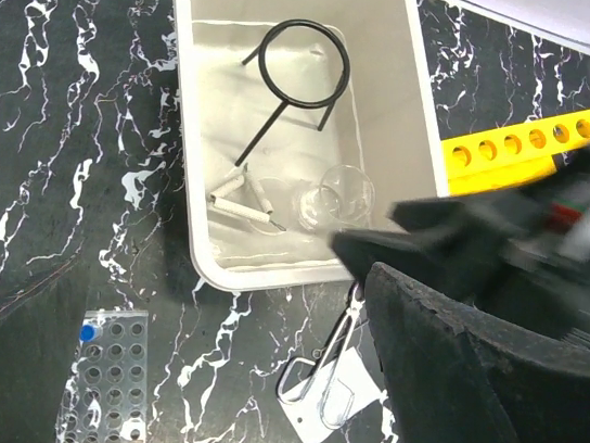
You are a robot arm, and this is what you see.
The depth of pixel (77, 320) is 13.3 centimeters.
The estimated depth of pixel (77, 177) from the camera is 44.0 centimeters.
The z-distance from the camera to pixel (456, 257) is 19.8 centimeters.
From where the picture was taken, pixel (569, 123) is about 53.5 centimeters away.
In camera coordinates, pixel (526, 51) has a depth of 66.0 centimeters.
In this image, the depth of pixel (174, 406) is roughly 43.9 centimeters.
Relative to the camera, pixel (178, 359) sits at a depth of 44.7 centimeters.
